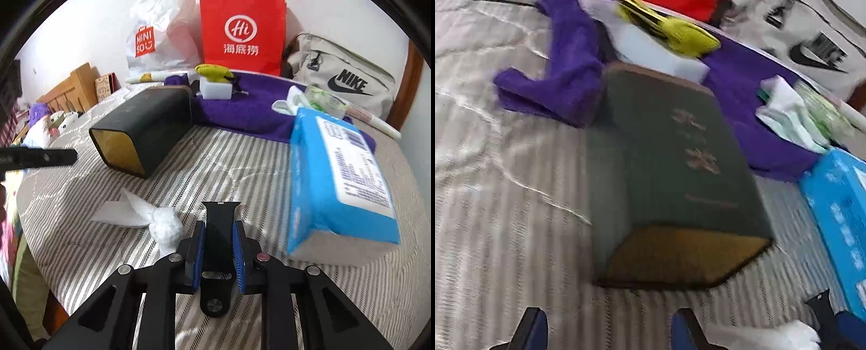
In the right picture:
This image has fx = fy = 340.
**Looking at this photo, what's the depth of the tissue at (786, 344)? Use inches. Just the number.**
6.9

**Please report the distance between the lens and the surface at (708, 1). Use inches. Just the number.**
18.1

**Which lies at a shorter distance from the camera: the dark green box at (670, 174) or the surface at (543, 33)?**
dark green box at (670, 174)

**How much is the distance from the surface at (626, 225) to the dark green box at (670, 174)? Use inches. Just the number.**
1.3

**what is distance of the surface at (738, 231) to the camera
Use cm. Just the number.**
14.4

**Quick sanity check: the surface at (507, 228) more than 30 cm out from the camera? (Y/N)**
N

